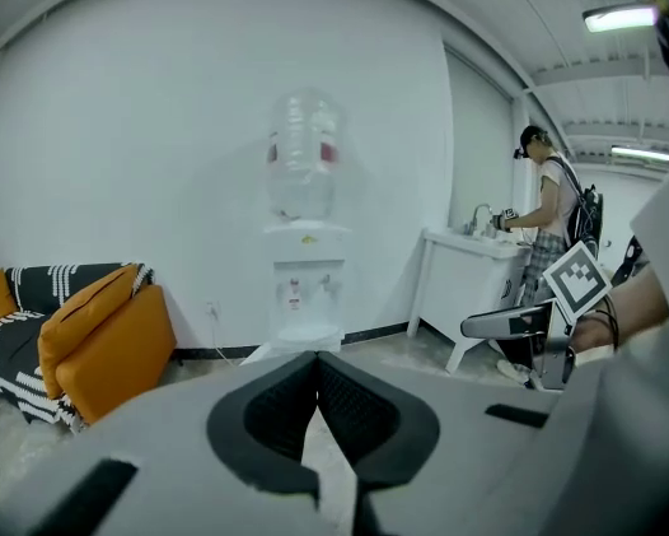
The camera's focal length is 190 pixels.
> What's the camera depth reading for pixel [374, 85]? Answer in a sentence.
The camera is 0.831 meters from pixel [374, 85].
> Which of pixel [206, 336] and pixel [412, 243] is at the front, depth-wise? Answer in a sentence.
I'd say pixel [206, 336].
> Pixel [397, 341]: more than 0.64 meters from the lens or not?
Yes
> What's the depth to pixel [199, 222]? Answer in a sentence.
Pixel [199, 222] sits about 0.775 meters away.
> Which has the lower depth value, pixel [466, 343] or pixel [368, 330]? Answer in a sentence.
Pixel [466, 343] is closest.
